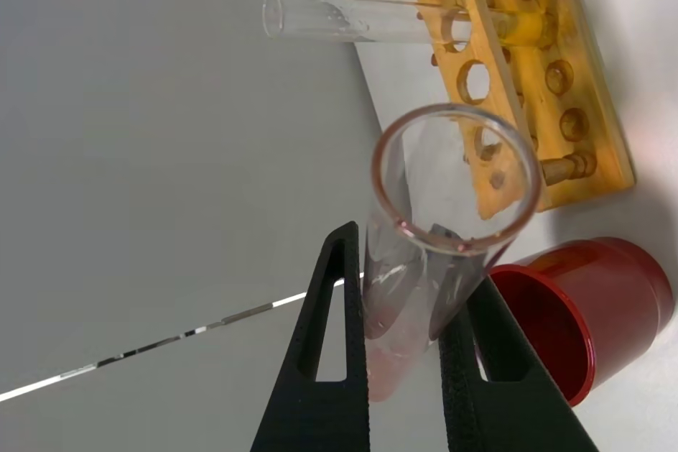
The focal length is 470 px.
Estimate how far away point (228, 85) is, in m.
0.395
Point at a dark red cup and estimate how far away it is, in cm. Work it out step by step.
Pixel: (587, 292)
Edge pixels: (558, 247), (631, 361)
Apparent size = √((631 − 558)² + (361 − 247)²) = 135 px
Actual size ≈ 7.0 cm
Depth = focal length × actual size ÷ apparent size = 470 × 7.0 ÷ 135 = 24.4 cm
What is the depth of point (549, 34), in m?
0.266
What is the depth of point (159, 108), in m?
0.367
